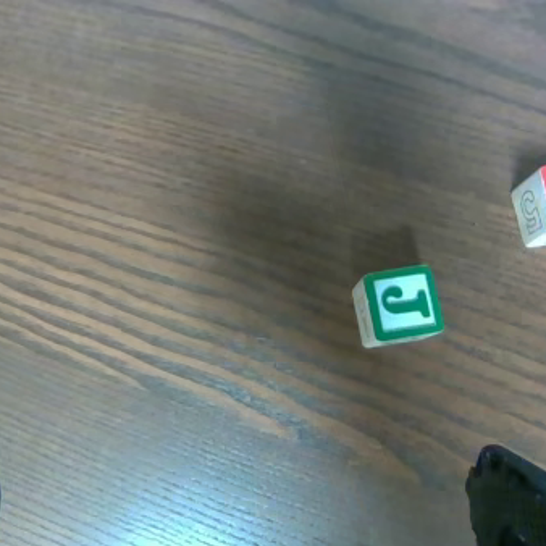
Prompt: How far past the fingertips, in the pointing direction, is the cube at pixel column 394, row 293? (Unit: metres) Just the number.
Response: 0.133

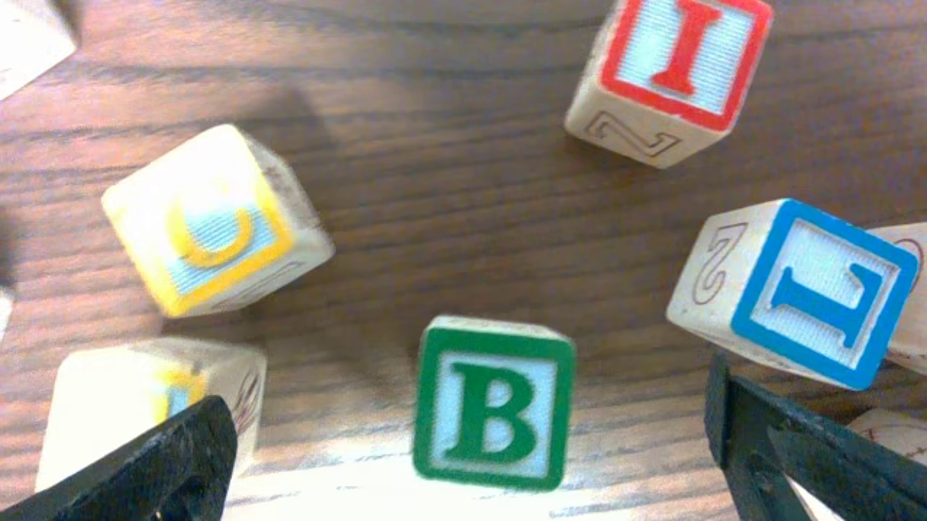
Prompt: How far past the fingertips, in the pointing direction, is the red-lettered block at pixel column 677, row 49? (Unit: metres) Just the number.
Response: 0.033

